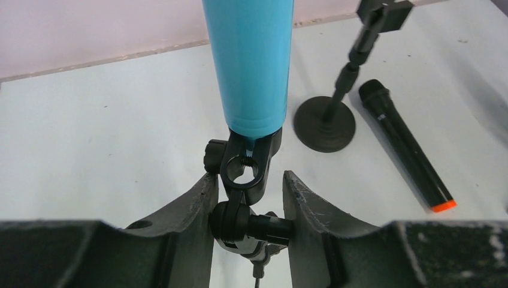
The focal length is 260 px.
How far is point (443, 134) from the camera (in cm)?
46.1
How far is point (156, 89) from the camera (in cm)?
49.4
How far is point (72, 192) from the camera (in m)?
0.404
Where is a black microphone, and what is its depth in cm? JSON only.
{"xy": [374, 94], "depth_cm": 44.4}
